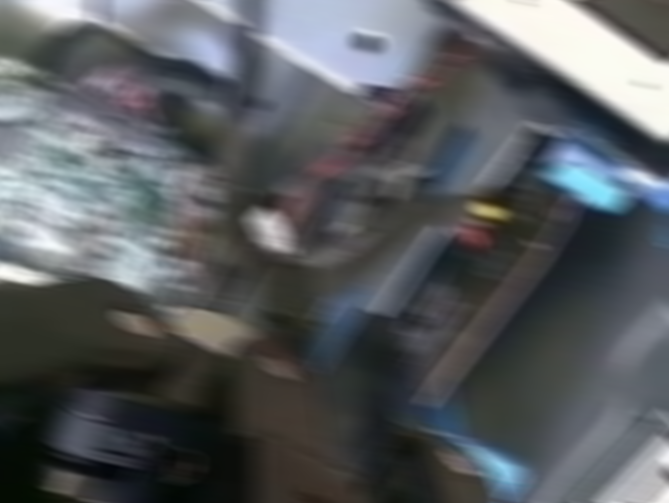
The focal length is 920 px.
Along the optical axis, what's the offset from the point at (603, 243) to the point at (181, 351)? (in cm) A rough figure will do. -17
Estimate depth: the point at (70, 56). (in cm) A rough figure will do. 32
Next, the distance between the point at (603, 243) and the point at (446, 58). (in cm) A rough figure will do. 8
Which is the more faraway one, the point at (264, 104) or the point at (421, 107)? point at (264, 104)
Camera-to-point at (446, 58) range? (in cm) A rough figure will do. 25
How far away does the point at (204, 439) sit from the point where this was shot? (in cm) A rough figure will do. 11
